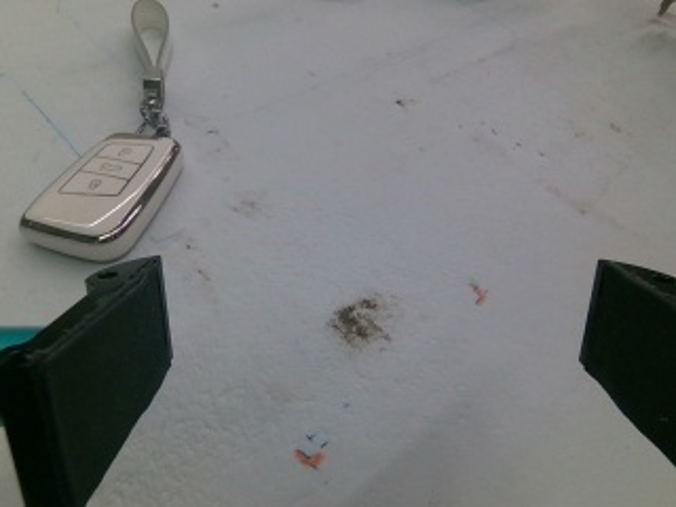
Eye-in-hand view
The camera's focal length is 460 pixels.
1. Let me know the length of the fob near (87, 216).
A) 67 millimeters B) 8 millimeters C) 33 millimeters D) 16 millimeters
A
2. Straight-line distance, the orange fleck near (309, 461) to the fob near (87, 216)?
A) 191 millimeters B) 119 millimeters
B
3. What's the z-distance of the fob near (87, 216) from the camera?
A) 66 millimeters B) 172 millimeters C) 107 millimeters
B
